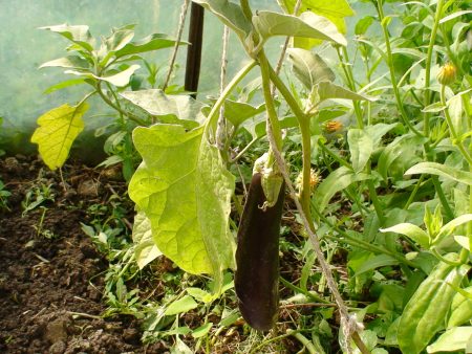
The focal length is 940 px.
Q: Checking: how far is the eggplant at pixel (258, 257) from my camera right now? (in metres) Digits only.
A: 1.06
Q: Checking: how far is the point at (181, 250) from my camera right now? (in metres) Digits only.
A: 1.02
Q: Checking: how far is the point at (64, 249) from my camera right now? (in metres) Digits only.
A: 1.51
